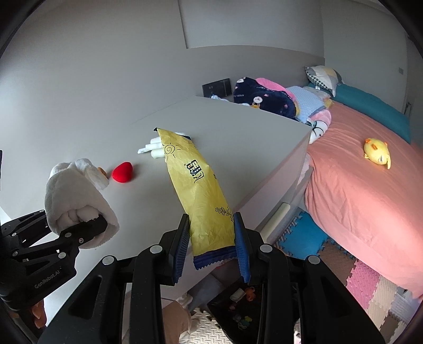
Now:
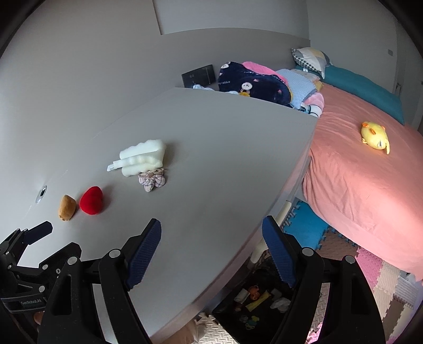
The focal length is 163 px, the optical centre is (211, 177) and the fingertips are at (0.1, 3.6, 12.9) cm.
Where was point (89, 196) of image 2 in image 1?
[121, 169]
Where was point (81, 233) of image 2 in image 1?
[112, 196]
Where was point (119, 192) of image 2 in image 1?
[148, 169]
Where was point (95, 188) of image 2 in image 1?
[127, 163]
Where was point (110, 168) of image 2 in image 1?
[140, 151]
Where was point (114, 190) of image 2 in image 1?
[143, 167]
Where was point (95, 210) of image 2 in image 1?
[126, 179]
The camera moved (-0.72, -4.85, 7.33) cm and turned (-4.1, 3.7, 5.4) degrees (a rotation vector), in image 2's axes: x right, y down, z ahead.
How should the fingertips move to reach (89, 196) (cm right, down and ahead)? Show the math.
Same point in image 1: (121, 169)
Lens distortion: too large to triangulate
Estimated depth ≈ 19.4 cm
Right of the camera ≈ -18.5 cm
Down from the camera ≈ 2.8 cm
Offset = (right, down, depth) - fingertips = (-18.5, 2.8, 19.4) - (0.1, 3.6, 12.9) = (-18.6, -0.8, 6.5) cm
Is that point where the fingertips would close? no
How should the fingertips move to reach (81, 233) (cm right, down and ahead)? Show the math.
Same point in image 1: (112, 196)
Lens distortion: too large to triangulate
Estimated depth ≈ 17.8 cm
Right of the camera ≈ -19.8 cm
Down from the camera ≈ 8.5 cm
Offset = (right, down, depth) - fingertips = (-19.8, 8.5, 17.8) - (0.1, 3.6, 12.9) = (-19.9, 4.9, 4.9) cm
Is that point where the fingertips would close? no
